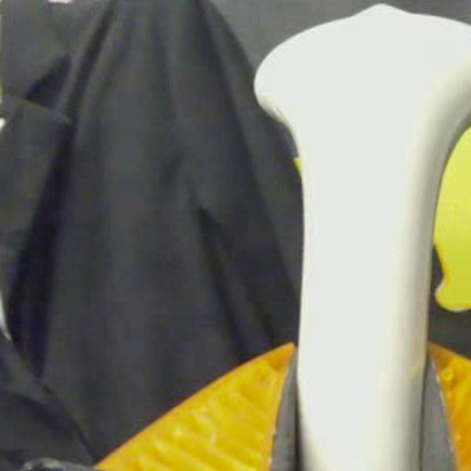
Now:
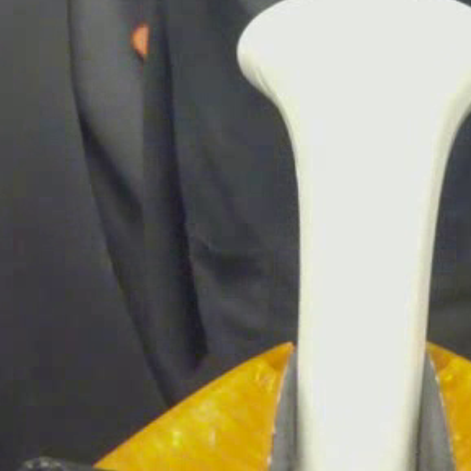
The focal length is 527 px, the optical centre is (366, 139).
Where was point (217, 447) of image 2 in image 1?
on the gripper
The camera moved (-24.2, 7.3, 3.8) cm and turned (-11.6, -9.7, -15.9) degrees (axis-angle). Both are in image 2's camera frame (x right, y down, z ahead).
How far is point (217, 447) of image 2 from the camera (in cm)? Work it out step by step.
Same point in image 1: it moves with the camera, so can't triangulate
Depth ~ 8.4 cm
